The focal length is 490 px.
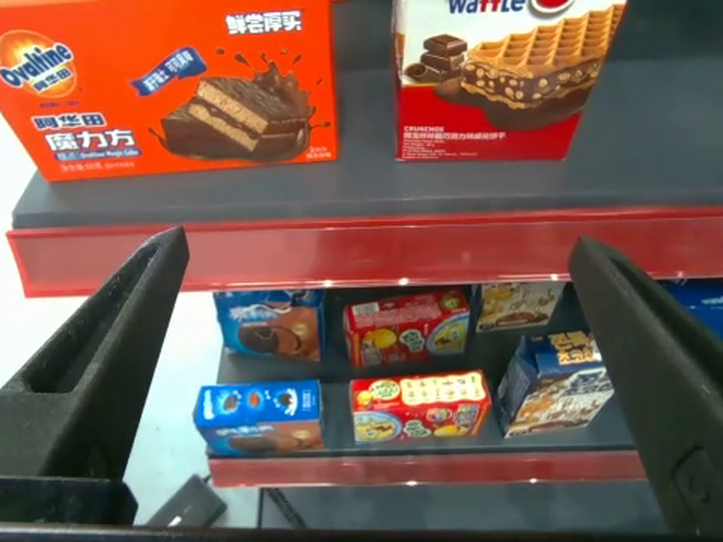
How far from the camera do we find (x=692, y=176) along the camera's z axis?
0.276 meters

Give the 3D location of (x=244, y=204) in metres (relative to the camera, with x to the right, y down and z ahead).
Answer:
(-0.060, -0.034, 0.253)

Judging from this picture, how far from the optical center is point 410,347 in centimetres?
57.0

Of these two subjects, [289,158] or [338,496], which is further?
[338,496]

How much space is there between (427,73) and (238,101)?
89 millimetres

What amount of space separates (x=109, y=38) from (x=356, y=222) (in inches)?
5.33

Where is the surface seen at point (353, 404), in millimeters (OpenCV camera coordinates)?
(-9, 129, 488)

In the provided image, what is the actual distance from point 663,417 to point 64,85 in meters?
0.258

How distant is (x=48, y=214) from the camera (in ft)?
0.826

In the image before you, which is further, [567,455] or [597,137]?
[567,455]

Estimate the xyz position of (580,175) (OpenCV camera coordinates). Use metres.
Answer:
(0.116, -0.051, 0.272)

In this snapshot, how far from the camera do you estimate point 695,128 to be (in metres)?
0.303

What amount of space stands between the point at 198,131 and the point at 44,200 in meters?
0.092

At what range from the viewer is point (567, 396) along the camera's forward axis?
483 mm

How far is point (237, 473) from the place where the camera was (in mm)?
530

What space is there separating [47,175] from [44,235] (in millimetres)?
36

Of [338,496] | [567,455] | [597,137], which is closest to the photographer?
[597,137]

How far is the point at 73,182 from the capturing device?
263 millimetres

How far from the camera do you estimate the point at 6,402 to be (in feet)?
0.242

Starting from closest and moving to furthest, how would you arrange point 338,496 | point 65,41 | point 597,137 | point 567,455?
point 65,41 → point 597,137 → point 567,455 → point 338,496

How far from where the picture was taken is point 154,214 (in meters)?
0.252

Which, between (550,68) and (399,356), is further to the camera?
(399,356)

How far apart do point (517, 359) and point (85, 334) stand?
445 mm
